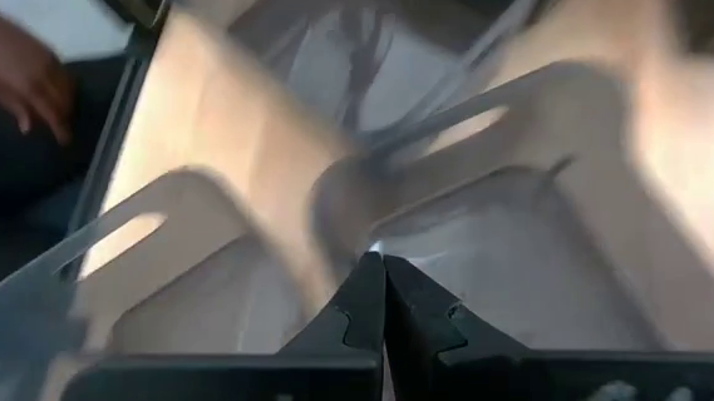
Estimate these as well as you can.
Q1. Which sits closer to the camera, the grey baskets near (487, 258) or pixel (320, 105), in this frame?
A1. The grey baskets near (487, 258), it seems.

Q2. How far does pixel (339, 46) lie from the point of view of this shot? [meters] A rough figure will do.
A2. I'd estimate 0.28 m.

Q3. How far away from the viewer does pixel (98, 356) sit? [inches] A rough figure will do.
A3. Approximately 9 in.

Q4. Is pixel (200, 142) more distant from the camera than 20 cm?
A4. yep

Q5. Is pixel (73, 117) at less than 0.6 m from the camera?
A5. yep

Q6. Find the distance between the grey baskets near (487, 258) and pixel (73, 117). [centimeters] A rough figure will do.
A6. Around 31 cm, point to point.

